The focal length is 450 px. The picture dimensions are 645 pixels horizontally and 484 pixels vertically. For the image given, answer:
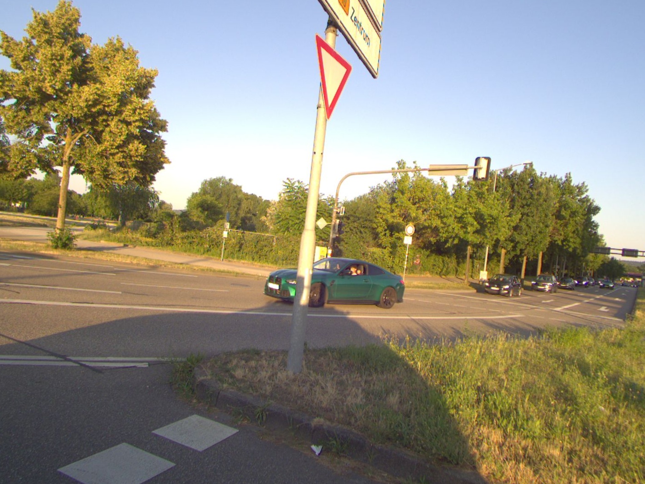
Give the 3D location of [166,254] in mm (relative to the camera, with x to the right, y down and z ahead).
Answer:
(-8935, 696, 25794)

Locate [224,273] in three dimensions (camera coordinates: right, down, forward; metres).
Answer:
(-4.25, 1.31, 19.59)

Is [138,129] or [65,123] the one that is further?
[65,123]

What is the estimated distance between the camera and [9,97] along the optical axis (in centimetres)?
1941

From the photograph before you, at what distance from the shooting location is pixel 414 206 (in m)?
36.3

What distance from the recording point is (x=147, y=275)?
15.8 metres

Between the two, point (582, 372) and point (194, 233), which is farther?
point (194, 233)

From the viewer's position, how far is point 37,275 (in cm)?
1191

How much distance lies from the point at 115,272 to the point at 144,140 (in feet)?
29.6

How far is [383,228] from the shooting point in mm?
33184

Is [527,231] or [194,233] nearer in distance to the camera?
[194,233]

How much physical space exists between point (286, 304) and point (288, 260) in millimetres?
18068

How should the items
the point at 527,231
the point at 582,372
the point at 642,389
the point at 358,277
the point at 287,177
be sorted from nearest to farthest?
the point at 642,389 → the point at 582,372 → the point at 358,277 → the point at 287,177 → the point at 527,231

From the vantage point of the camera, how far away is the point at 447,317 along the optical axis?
13.7 metres

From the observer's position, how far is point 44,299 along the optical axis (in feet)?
27.9

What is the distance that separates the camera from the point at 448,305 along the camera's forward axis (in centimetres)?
1782

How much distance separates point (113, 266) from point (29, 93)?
727 centimetres

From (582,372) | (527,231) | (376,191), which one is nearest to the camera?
(582,372)

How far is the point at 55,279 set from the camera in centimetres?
1152

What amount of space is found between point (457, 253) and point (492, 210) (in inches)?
581

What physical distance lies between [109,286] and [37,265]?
15.1 feet

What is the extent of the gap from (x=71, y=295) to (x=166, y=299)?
2025mm

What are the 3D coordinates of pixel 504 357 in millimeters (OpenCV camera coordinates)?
(2677, 1637, 6630)
